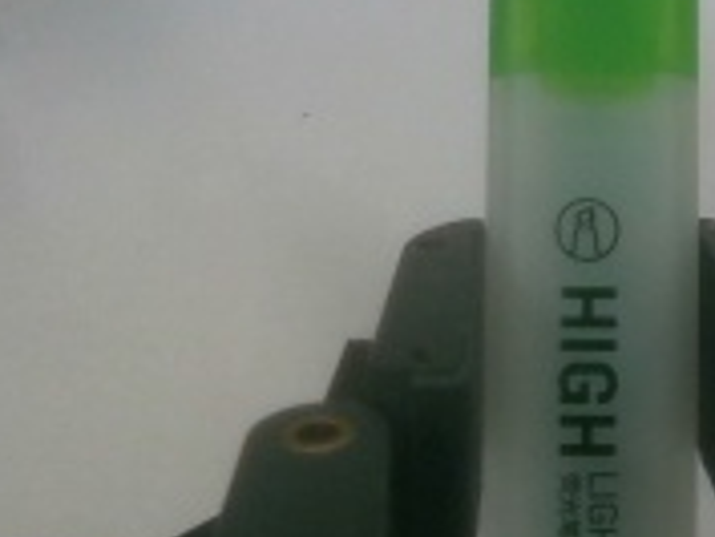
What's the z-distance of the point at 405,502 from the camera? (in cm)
7.1 cm.

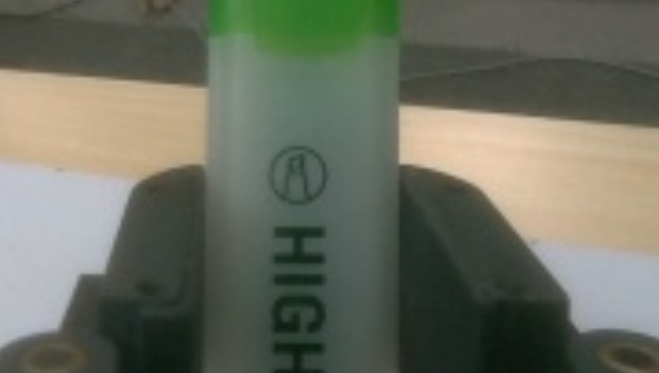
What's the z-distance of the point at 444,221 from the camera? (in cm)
8.3 cm.

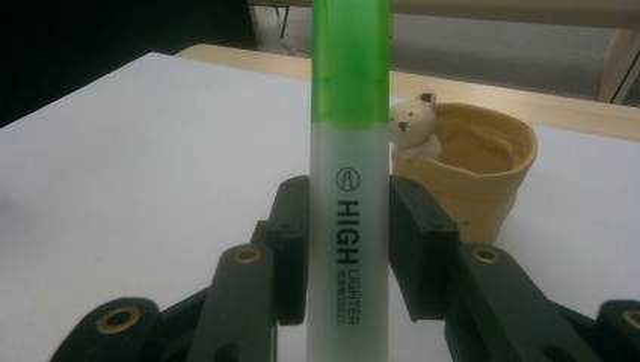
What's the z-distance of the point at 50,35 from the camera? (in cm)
83.3 cm.

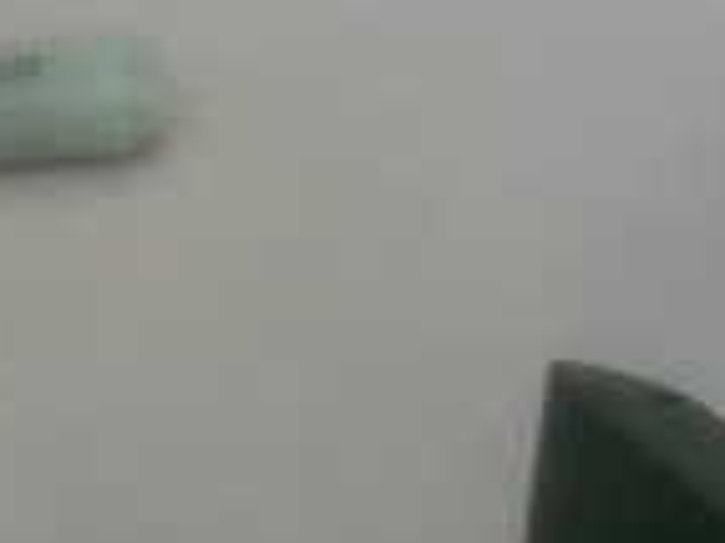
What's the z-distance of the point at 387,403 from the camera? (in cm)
16.9 cm.

